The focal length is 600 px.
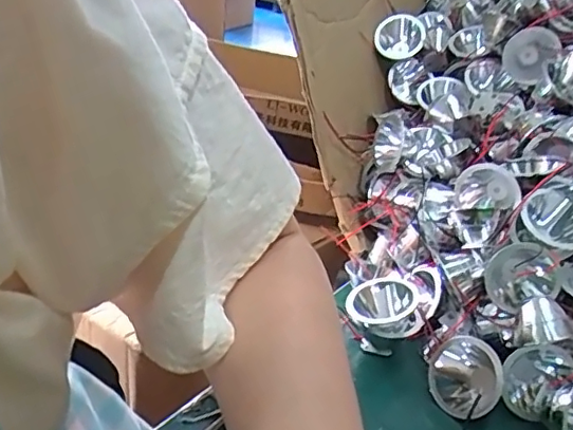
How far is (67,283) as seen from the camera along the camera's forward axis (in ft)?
0.717

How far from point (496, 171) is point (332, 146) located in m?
0.132

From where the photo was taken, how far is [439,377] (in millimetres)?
336

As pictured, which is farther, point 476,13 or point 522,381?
point 476,13

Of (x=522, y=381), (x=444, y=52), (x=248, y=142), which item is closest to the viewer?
(x=248, y=142)

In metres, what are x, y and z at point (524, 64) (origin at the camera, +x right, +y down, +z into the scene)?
(0.190, -0.120, 0.478)

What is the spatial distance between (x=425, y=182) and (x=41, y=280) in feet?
1.032

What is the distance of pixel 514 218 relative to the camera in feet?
1.229

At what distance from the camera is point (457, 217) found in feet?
1.259

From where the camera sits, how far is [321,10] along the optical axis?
1.563 feet

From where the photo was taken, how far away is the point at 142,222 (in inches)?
8.26

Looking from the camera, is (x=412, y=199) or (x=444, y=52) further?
(x=444, y=52)

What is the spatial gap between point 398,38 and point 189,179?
0.398 meters

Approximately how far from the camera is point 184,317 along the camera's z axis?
0.773 feet

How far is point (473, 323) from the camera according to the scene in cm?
37.3

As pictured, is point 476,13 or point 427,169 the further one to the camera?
point 476,13

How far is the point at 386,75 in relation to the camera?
1.806 ft

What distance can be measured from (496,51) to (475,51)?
0.033 m

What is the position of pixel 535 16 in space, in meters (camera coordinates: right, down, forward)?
(0.200, -0.160, 0.481)

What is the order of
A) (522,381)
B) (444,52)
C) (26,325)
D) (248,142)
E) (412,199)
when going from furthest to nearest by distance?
(444,52) > (412,199) > (522,381) > (248,142) > (26,325)

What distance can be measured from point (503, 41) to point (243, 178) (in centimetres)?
31.7

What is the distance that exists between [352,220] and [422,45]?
179 millimetres

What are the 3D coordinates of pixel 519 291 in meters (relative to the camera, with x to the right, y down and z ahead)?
(0.137, 0.045, 0.354)
